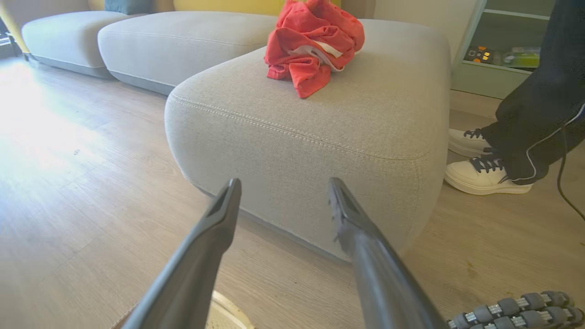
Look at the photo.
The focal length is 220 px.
z offset the spot at (276, 219) from the seat near (320, 119) (centimetres):
11.3
depth at the spot at (130, 38) (centimetres):
104.9
the clothing near (316, 41) camera distance (centimetres):
38.2
estimated depth of the spot at (304, 164) (centimetres):
34.5
distance camera to the spot at (140, 287) (centimetres):
48.9
range to the spot at (408, 65) (centimetres):
48.6
